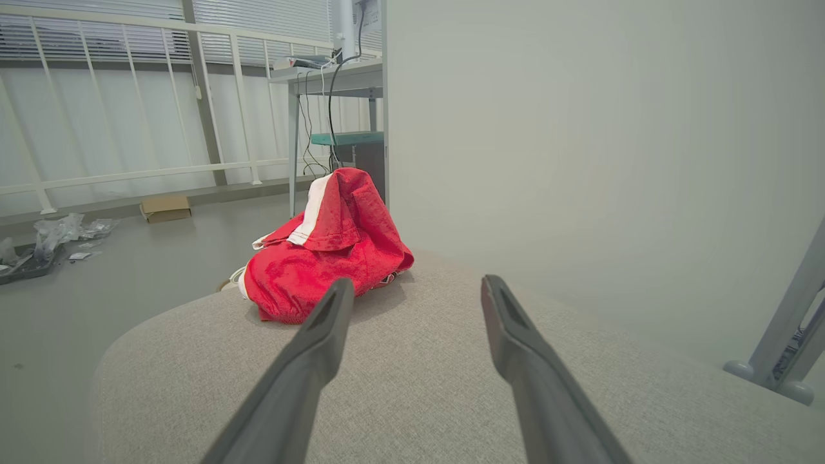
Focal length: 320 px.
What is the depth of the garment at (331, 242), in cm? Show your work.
Real size ≈ 19.1 cm
Opposite edges: (240, 292), (388, 212)
Apparent size = sqrt((388 - 240)^2 + (292 - 212)^2) = 168 px
Distance = focal length * real size / apparent size = 320 * 19.1 / 168 = 36.4 cm
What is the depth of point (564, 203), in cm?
66.1
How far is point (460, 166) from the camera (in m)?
0.836
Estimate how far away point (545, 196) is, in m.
0.687
